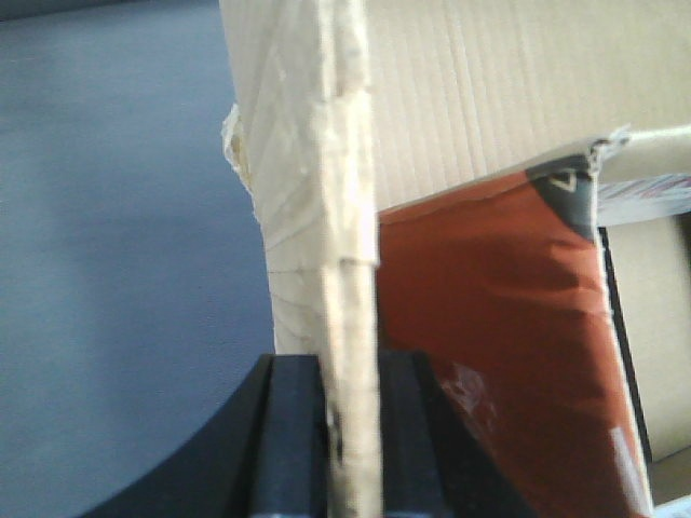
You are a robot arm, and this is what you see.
| nearest to cam (the spot at pixel <421, 260>|the spot at pixel <164, 176>) | spot at pixel <421, 260> |
| depth reading for the spot at pixel <388, 53> (centimeters) | 27.8 |
| the spot at pixel <445, 78> distance to camera (centimeters) | 28.4 |
| the spot at pixel <201, 458> z-depth (centimeters) | 7.6 |
| the spot at pixel <348, 357> camera depth (centimeters) | 8.6 |
| the spot at pixel <25, 201> range from camera (centimeters) | 53.9 |
